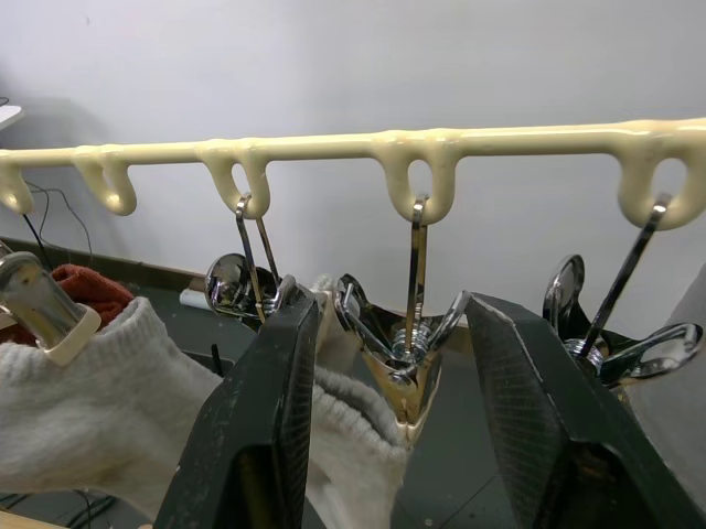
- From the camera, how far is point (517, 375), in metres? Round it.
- 0.07 metres.
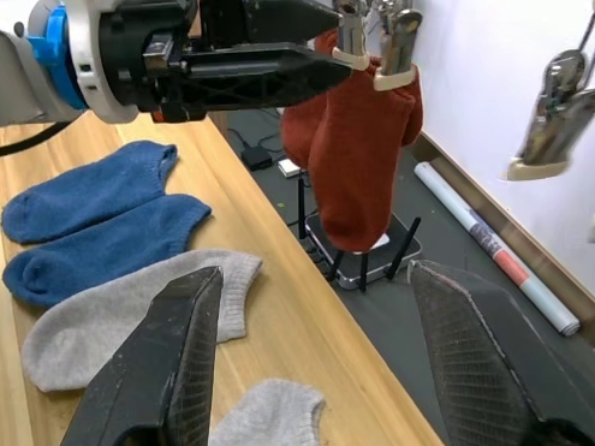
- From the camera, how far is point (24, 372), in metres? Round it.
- 0.33 metres.
